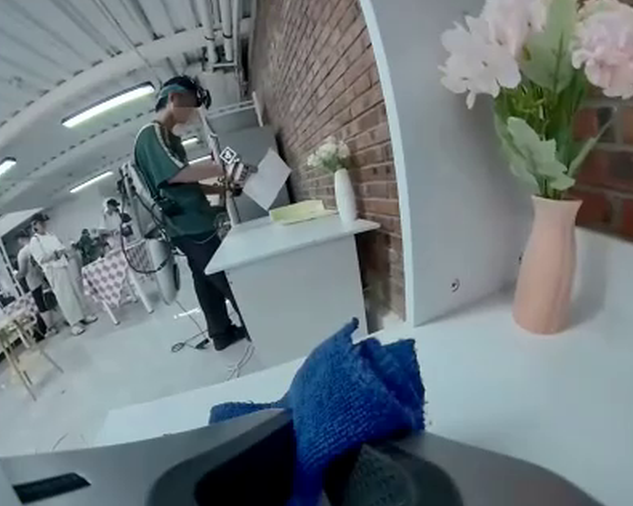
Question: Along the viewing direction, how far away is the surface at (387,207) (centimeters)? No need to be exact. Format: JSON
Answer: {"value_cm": 81}

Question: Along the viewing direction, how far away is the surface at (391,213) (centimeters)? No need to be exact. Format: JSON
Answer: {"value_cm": 80}

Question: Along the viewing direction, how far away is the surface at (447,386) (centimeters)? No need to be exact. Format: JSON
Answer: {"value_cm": 16}

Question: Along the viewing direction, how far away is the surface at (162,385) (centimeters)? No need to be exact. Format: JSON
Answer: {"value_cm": 125}

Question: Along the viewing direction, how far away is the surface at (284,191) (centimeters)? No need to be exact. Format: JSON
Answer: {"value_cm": 219}

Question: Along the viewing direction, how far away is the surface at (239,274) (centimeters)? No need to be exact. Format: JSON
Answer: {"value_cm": 78}

